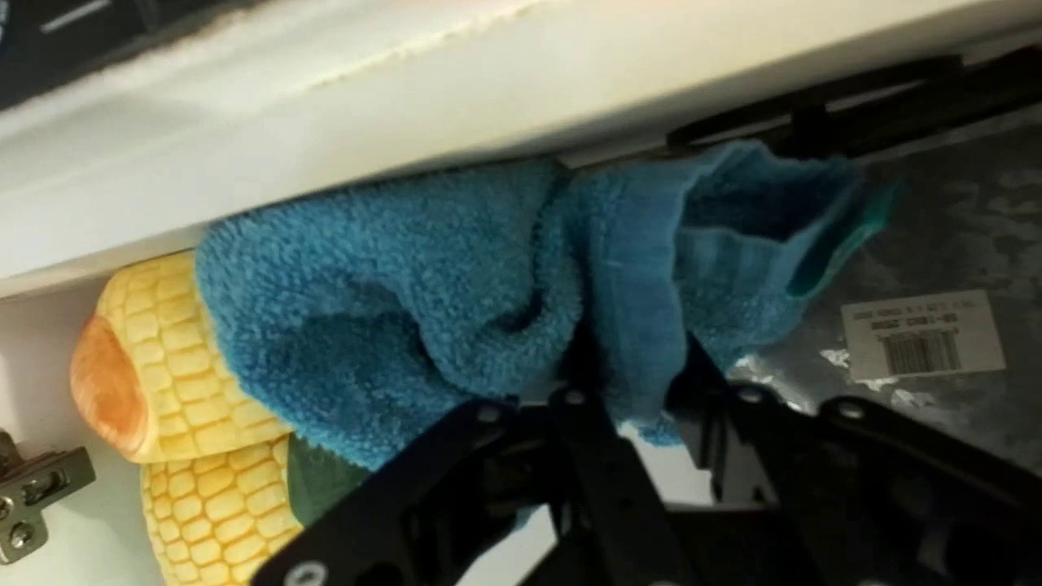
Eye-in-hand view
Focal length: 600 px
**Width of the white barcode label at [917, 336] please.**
I'd estimate 3.1 centimeters.

